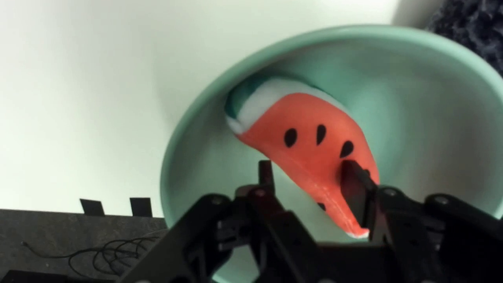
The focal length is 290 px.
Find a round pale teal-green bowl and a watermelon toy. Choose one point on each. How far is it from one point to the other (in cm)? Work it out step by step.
Round pale teal-green bowl: at (418, 89), depth ~ 15.1 cm
Watermelon toy: at (289, 120), depth ~ 14.6 cm
Difference across the image ~ 7.0 cm
Depth difference = 15.1 - 14.6 = 0.5 cm
Total distance = sqrt(difference across the image**2 + depth difference**2) = sqrt(7.0**2 + 0.5**2) = 7.0 cm
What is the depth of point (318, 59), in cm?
15.8
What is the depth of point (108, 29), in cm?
17.8
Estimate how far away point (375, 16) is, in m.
0.175
